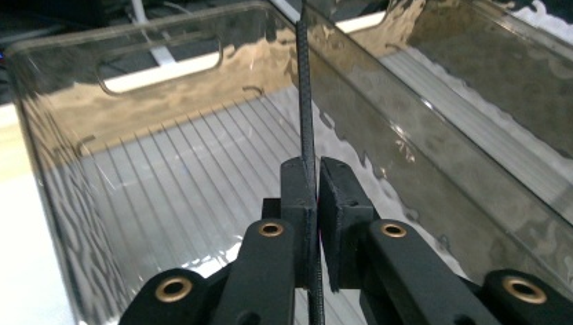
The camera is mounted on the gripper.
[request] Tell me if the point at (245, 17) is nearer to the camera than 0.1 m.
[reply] no
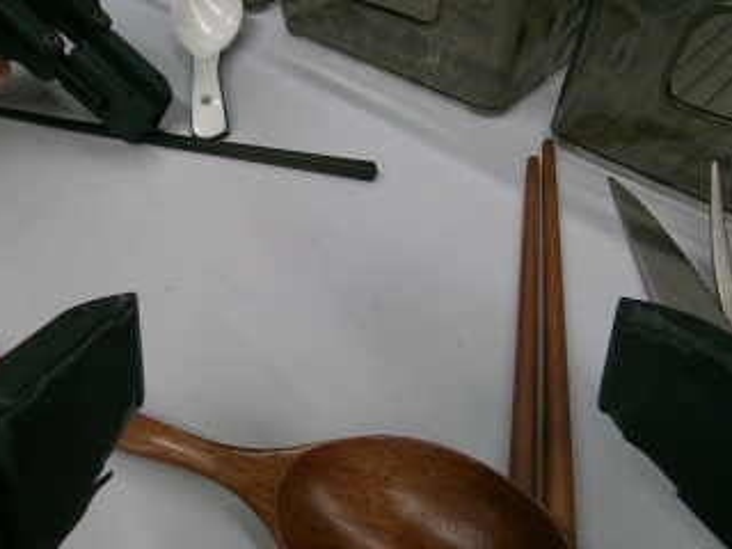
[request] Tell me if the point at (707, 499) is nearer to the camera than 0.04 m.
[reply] no
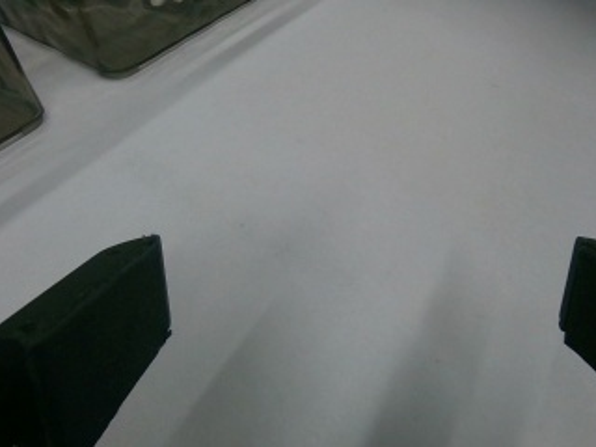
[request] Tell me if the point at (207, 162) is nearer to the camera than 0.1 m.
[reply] no
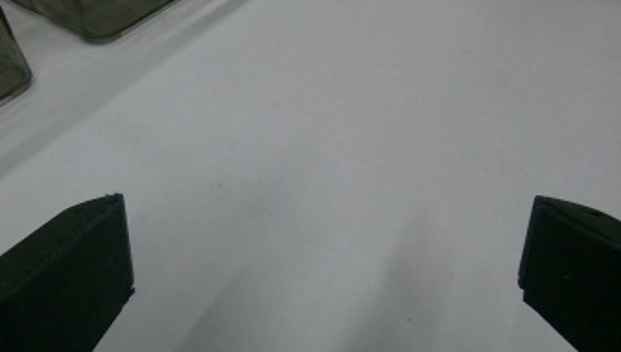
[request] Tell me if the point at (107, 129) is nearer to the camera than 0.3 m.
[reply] yes
